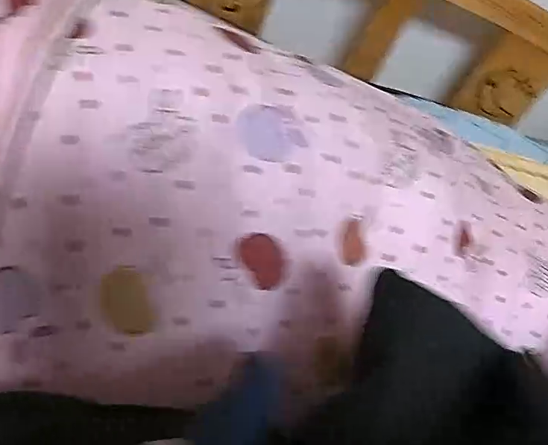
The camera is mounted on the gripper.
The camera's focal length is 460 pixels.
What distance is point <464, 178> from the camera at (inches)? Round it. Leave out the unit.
9

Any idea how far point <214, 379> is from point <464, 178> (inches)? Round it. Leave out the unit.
6

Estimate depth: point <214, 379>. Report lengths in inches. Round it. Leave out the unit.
6

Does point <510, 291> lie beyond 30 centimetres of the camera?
no

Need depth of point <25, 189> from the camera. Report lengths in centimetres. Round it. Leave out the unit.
13

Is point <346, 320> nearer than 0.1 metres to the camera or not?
no

